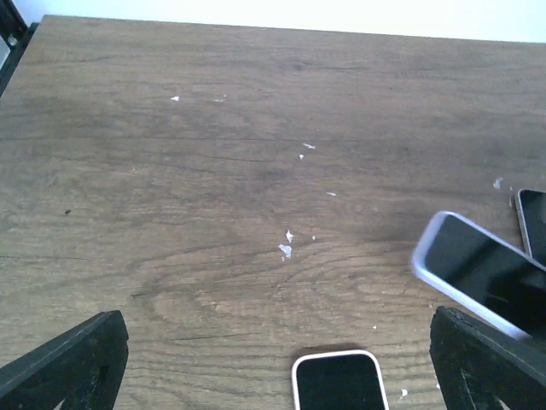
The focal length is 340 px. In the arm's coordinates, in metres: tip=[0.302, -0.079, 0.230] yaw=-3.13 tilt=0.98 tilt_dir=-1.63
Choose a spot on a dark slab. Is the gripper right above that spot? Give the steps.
Dark slab: at (533, 221)
Spot straight below the gripper: (250, 380)
Offset right in the picture ≈ 0.312 m
Offset up in the picture ≈ 0.157 m
Picture right, in the arm's axes = (cos(yaw), sin(yaw)) = (cos(-3.13), sin(-3.13)) = (-1.000, -0.012)
Picture up, in the arm's axes = (-sin(yaw), cos(yaw)) = (0.012, -1.000)
Move = offset right * picture right + offset up * picture up = 0.312 * (-1.000, -0.012) + 0.157 * (0.012, -1.000) = (-0.310, -0.161) m
New position = tip + move = (0.302, -0.079) + (-0.310, -0.161) = (-0.008, -0.240) m
Length of the move = sqrt((-0.310)^2 + (-0.161)^2) = 0.349 m
Lined up (within 0.02 m)? 0.349 >= 0.02, so no
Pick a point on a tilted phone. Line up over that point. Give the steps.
Tilted phone: at (478, 273)
Spot straight below the gripper: (250, 380)
Offset right in the picture ≈ 0.180 m
Offset up in the picture ≈ 0.073 m
Picture right, in the arm's axes = (cos(yaw), sin(yaw)) = (cos(-3.13), sin(-3.13)) = (-1.000, -0.012)
Picture up, in the arm's axes = (-sin(yaw), cos(yaw)) = (0.012, -1.000)
Move = offset right * picture right + offset up * picture up = 0.180 * (-1.000, -0.012) + 0.073 * (0.012, -1.000) = (-0.179, -0.075) m
New position = tip + move = (0.302, -0.079) + (-0.179, -0.075) = (0.123, -0.154) m
Length of the move = sqrt((-0.179)^2 + (-0.075)^2) = 0.194 m
Lined up before moving (within 0.02 m)? 0.194 >= 0.02, so no
